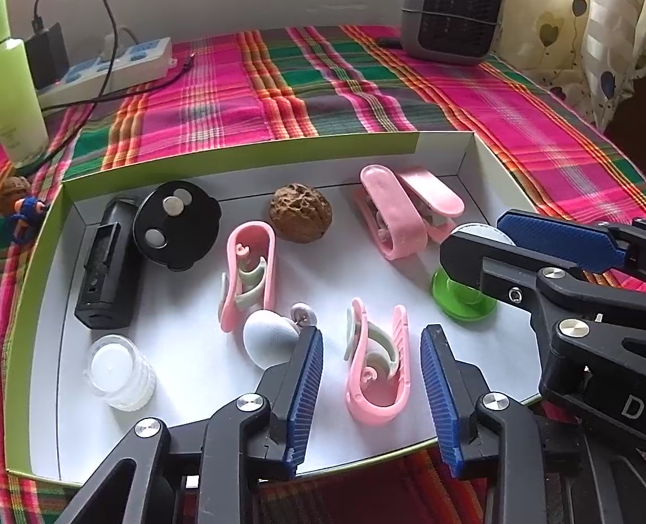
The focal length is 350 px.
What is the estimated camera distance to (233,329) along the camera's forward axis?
0.14m

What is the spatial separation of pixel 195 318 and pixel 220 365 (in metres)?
0.03

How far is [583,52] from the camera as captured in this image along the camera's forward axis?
38.4 cm

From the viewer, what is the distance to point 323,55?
13.01 inches

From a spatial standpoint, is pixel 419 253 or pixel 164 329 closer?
pixel 164 329

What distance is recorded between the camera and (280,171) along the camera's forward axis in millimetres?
178

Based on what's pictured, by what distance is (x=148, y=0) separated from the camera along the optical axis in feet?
1.16

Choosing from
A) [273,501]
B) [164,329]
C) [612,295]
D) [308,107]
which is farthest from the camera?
[308,107]

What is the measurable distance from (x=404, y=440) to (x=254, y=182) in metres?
0.14

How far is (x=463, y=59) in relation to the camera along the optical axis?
33.5 cm

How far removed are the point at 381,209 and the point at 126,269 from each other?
0.12 meters

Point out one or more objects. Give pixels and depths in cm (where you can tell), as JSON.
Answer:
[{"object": "walnut", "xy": [300, 217], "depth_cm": 15.4}, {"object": "pink clip", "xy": [378, 366], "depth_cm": 12.2}, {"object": "black box", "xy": [108, 262], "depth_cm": 13.5}, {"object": "small clear jar", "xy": [120, 372]}, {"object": "black round case", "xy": [176, 225], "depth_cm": 15.4}]

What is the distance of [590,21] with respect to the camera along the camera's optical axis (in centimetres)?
32.8

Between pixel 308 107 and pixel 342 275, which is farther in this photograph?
pixel 308 107

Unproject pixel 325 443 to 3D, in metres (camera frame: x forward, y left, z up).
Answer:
(0.118, 0.001, -0.068)

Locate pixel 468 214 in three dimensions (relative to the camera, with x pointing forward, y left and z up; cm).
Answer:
(18.7, -8.4, 2.7)

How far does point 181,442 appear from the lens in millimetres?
73

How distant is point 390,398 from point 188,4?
54.8cm
